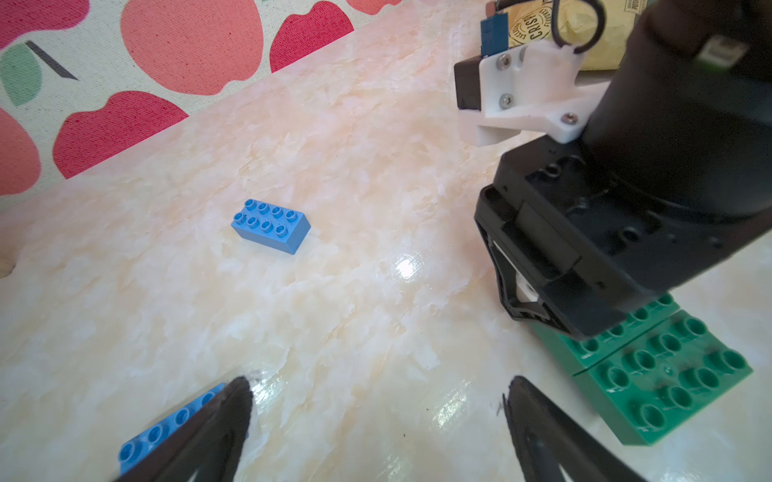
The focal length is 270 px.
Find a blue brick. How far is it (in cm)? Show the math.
Pixel: (269, 225)
Edge pixels: (236, 213), (305, 236)
Span in the image = √((305 - 236)² + (236 - 213)²) = 73 px
Physical span ≈ 6.6 cm
Distance = focal length × physical span / span in the image = 270 × 6.6 / 73 = 24.4 cm
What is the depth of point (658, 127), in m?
0.074
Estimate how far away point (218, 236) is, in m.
0.269
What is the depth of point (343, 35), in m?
0.528
